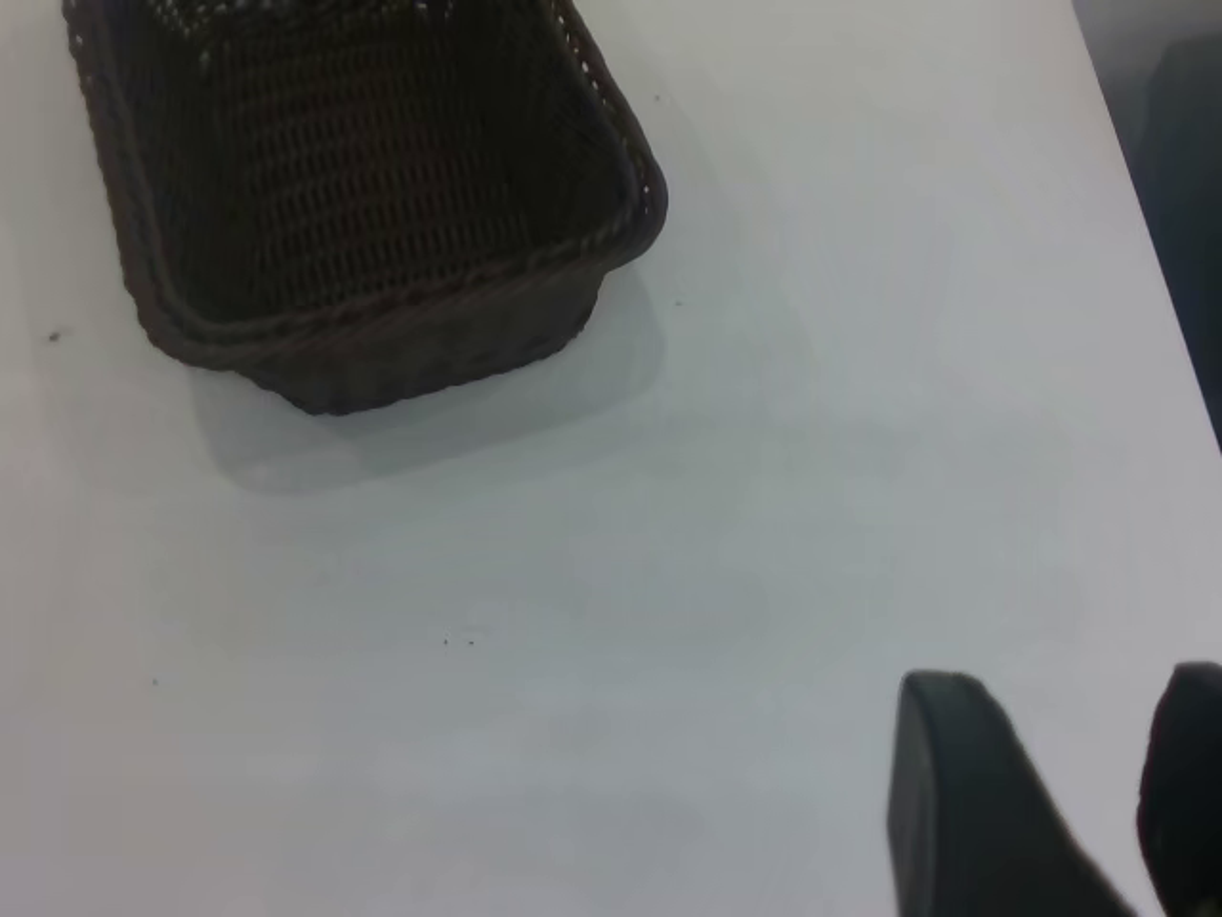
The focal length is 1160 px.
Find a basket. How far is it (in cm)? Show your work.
Position in the image: (401, 344)
Endpoints: (109, 207), (667, 207)
Size in pixels = 667 − 109 = 558 px
Physical size ≈ 20.3 cm
Depth = focal length × physical size / size in pixels = 1160 × 20.3 / 558 = 42.2 cm
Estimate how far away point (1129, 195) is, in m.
0.605
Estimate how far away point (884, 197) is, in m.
0.594
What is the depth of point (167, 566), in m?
0.466
